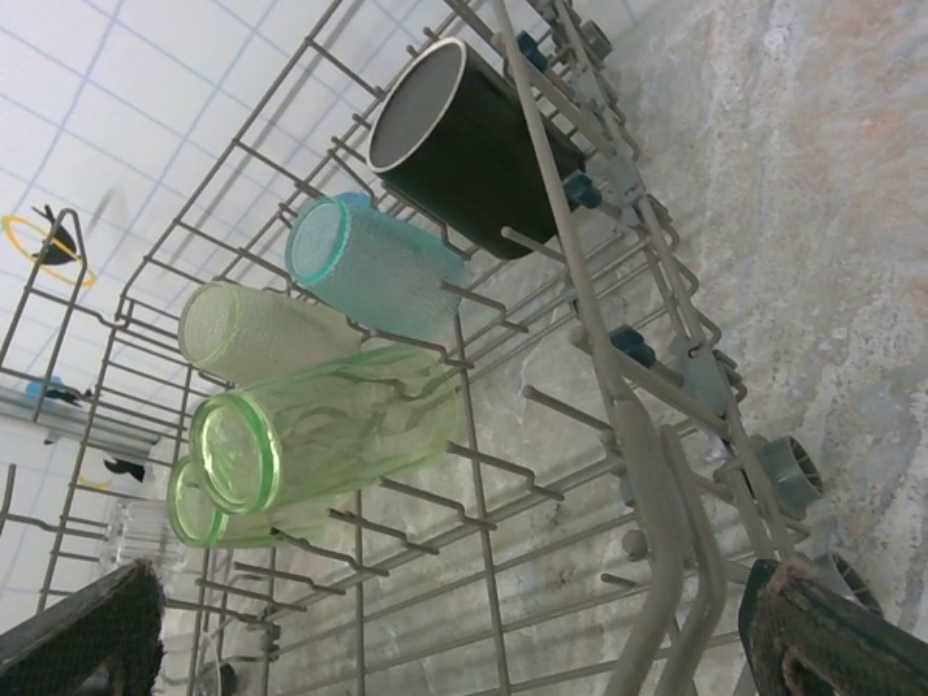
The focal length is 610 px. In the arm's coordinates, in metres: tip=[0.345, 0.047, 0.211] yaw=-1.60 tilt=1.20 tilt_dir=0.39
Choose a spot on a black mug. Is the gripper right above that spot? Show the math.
Black mug: at (470, 148)
Going straight down, the gripper lands at: (670, 642)
Error right in the image ≈ -0.062 m
Error up in the image ≈ 0.233 m
Image right, in the arm's axes = (cos(yaw), sin(yaw)) = (cos(-1.60), sin(-1.60)) = (-0.029, -1.000)
Image up, in the arm's axes = (-sin(yaw), cos(yaw)) = (1.000, -0.029)
Move = error right * image right + error up * image up = -0.062 * (-0.029, -1.000) + 0.233 * (1.000, -0.029) = (0.235, 0.055) m
Target = tip + move = (0.345, 0.047) + (0.235, 0.055) = (0.580, 0.102) m
Length of the move = sqrt(0.235^2 + 0.055^2) = 0.241 m
Lined up (within 0.02 m)? 0.241 >= 0.02, so no
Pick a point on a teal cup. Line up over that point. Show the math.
Teal cup: at (376, 264)
Going straight down, the gripper lands at: (670, 642)
Error right in the image ≈ -0.152 m
Error up in the image ≈ 0.224 m
Image right, in the arm's axes = (cos(yaw), sin(yaw)) = (cos(-1.60), sin(-1.60)) = (-0.029, -1.000)
Image up, in the arm's axes = (-sin(yaw), cos(yaw)) = (1.000, -0.029)
Move = error right * image right + error up * image up = -0.152 * (-0.029, -1.000) + 0.224 * (1.000, -0.029) = (0.228, 0.146) m
Target = tip + move = (0.345, 0.047) + (0.228, 0.146) = (0.573, 0.193) m
Length of the move = sqrt(0.228^2 + 0.146^2) = 0.271 m
Already lined up (within 0.02 m)? 0.271 >= 0.02, so no
